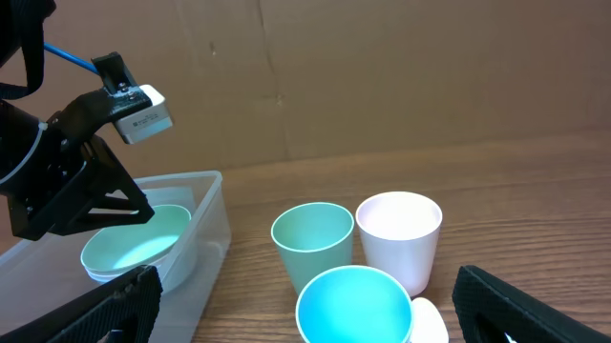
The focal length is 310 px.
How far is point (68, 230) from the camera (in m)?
0.228
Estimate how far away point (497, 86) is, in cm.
53.9
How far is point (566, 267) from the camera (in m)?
0.302
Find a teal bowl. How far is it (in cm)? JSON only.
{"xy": [353, 310], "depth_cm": 24.2}
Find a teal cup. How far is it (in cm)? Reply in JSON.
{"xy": [312, 228], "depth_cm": 33.1}
